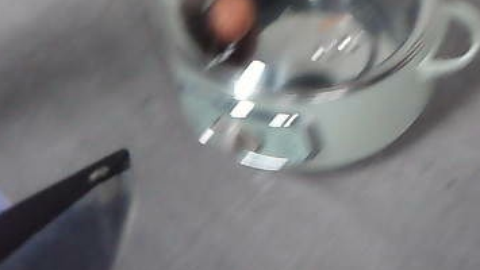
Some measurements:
[request] Going by the picture alone, is the egg at column 233, row 12 up or down from the pot at column 345, row 111? One word.
[reply] up
[request] Does the pot at column 345, row 111 lie to the left of the claw here? Return a boolean.
[reply] false
[request] Looking at the picture, are the fingertips to the right or to the left of the egg at column 233, row 12?
[reply] right
